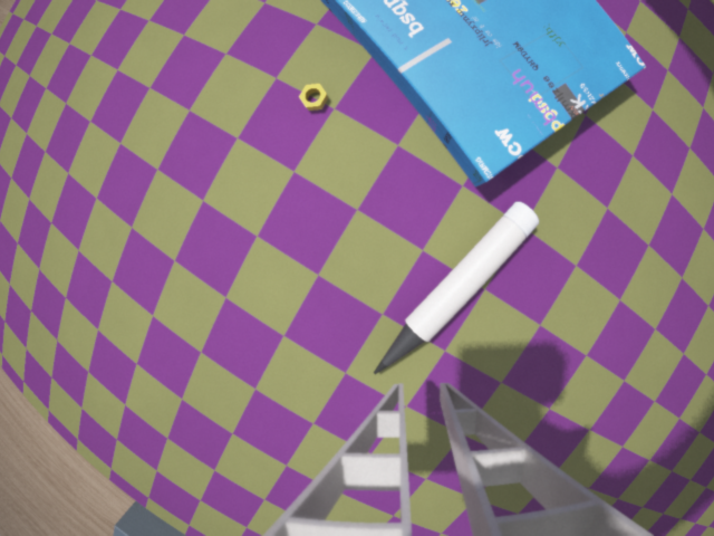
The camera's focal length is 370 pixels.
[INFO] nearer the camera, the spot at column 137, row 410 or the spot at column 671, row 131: spot at column 671, row 131
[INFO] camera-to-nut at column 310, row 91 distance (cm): 18
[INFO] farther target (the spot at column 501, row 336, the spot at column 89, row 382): spot at column 89, row 382
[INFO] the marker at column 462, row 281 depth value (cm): 17
